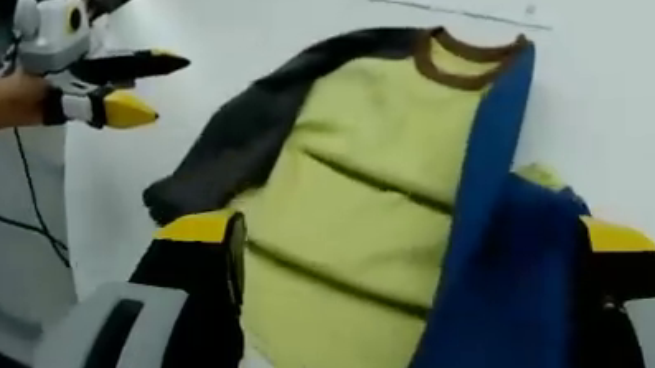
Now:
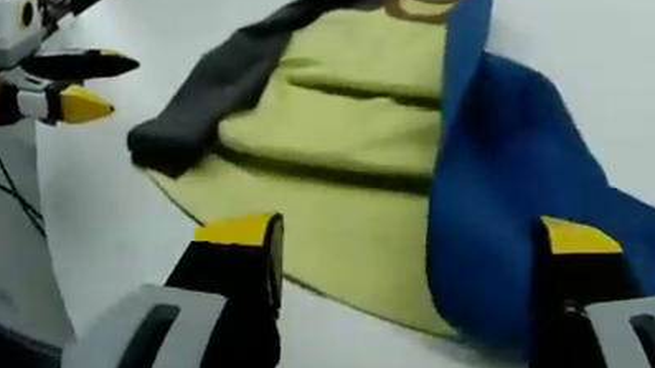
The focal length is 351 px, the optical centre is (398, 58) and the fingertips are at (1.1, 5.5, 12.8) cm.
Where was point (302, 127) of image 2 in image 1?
[309, 221]
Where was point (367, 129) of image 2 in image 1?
[373, 237]
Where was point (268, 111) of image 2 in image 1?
[277, 192]
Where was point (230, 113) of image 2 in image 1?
[239, 187]
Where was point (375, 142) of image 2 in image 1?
[378, 258]
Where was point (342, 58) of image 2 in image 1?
[361, 128]
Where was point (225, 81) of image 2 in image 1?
[237, 146]
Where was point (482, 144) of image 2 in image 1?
[485, 282]
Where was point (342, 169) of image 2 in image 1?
[342, 283]
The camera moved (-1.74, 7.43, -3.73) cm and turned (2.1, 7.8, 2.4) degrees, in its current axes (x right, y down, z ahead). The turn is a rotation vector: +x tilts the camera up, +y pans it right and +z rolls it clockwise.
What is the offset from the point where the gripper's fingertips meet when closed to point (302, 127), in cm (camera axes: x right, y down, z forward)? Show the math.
Same point in image 1: (309, 221)
Lens distortion: too large to triangulate
Depth by eye: about 24.3 cm
Right of the camera: about -6.9 cm
Down from the camera: about 5.0 cm
From the fingertips = (right, down, depth) - fingertips = (-6.9, 5.0, 24.3) - (1.1, 5.5, 12.8) = (-8.0, -0.5, 11.5) cm
Between the fingers? no
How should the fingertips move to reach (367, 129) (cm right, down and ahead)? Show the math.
Same point in image 1: (373, 237)
Lens distortion: too large to triangulate
Depth by eye: about 23.8 cm
Right of the camera = (x - centre x) * depth / focal length = (367 - 398) * 23.8 / 351 = -2.1 cm
Down from the camera = (y - centre y) * depth / focal length = (129 - 58) * 23.8 / 351 = 4.8 cm
From the fingertips = (right, down, depth) - fingertips = (-2.1, 4.8, 23.8) - (1.1, 5.5, 12.8) = (-3.2, -0.7, 11.0) cm
Between the fingers? no
